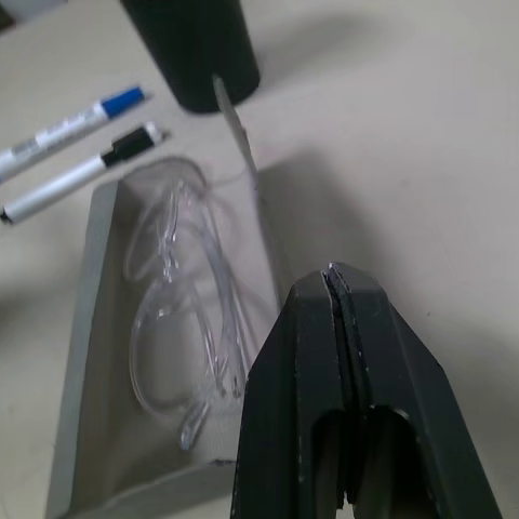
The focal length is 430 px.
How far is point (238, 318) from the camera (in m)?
0.168
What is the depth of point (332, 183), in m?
0.205
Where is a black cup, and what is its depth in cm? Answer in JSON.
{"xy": [196, 38], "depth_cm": 24.8}
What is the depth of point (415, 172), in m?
0.193
